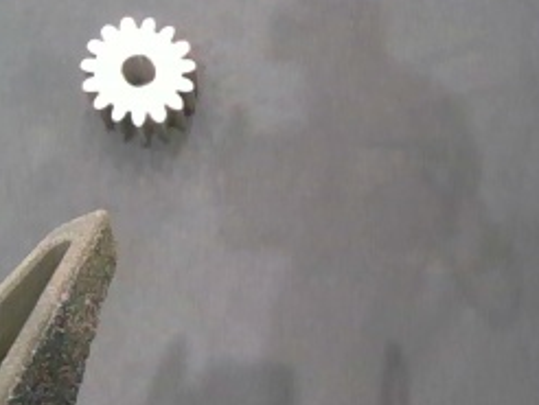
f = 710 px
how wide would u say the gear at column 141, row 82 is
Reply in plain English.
The breadth of the gear at column 141, row 82 is about 4.9 cm.

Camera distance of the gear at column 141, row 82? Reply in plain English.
Along the camera's viewing axis, the gear at column 141, row 82 is 33.8 cm out.

